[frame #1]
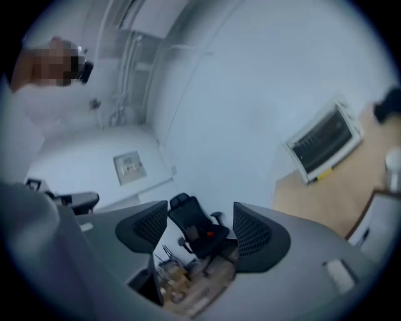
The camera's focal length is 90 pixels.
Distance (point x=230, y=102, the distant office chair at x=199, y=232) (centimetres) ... 164.6
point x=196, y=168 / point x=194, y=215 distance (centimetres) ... 75.3
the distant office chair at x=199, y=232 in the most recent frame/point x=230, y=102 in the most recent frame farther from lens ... distant office chair at x=199, y=232 in the most recent frame
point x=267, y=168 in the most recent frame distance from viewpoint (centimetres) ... 67.8
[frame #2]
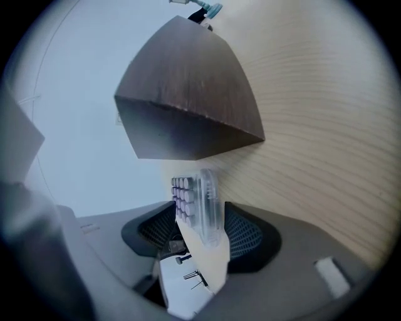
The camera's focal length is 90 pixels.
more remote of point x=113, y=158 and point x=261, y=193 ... point x=113, y=158
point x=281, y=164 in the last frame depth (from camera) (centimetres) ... 7.3
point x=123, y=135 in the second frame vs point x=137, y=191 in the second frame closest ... point x=123, y=135 in the second frame
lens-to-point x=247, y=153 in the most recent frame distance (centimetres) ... 10.3
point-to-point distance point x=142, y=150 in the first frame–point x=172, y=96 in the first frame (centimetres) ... 113.4
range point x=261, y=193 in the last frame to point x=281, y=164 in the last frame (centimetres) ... 3.7
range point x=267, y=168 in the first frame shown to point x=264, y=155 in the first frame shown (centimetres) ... 11.5
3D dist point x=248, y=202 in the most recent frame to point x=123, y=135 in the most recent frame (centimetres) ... 87.0
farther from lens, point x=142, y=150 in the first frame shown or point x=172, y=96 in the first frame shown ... point x=142, y=150 in the first frame shown
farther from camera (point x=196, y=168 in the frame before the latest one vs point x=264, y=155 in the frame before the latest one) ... point x=196, y=168 in the frame before the latest one
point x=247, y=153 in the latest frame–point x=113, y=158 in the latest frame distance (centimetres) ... 91.7
